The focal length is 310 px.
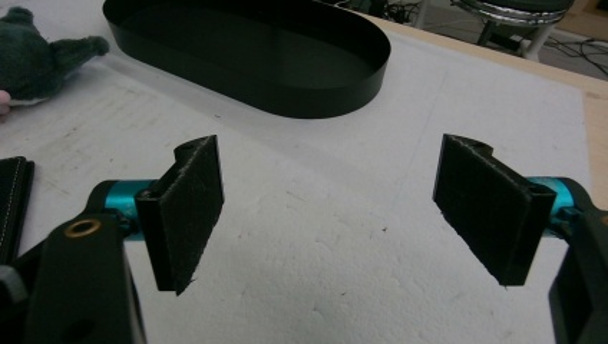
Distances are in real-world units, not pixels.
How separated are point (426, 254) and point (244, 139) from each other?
0.483ft

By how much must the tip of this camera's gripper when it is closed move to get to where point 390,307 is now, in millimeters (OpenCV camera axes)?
(36, 62, 48)

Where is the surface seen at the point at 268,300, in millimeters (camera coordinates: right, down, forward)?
(-17, 65, 159)

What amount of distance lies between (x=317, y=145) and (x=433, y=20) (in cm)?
183.1

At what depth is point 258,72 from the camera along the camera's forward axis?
28.7 cm

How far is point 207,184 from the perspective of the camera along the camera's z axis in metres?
0.101

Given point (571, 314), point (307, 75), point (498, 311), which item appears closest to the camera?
point (571, 314)

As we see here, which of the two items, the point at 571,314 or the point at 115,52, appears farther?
the point at 115,52

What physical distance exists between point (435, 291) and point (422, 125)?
0.464ft

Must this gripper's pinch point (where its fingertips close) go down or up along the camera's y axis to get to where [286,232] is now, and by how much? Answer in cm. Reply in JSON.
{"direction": "down", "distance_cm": 2.8}

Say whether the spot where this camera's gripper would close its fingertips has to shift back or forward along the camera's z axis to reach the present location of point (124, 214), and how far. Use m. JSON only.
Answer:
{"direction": "back", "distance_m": 0.032}

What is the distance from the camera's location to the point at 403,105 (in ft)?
0.904

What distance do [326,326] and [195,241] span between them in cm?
9.3

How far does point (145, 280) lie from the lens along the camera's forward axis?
0.162 meters

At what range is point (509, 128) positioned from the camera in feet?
0.867

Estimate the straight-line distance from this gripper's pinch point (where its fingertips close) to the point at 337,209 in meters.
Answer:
0.089

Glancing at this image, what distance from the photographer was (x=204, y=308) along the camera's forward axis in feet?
0.506

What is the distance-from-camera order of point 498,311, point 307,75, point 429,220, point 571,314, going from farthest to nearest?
1. point 307,75
2. point 429,220
3. point 498,311
4. point 571,314

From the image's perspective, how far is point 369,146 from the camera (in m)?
0.238

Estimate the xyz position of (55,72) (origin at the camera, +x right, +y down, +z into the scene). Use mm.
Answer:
(-189, -77, 235)

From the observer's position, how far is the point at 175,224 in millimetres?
80

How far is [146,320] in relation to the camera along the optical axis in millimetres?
149

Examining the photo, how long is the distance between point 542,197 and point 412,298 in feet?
0.361

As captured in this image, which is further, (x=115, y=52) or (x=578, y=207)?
(x=115, y=52)

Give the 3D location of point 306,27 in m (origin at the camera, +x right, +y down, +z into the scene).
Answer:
(0.004, -0.163, 0.348)

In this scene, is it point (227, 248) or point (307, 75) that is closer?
point (227, 248)

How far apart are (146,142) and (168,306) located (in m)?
0.123
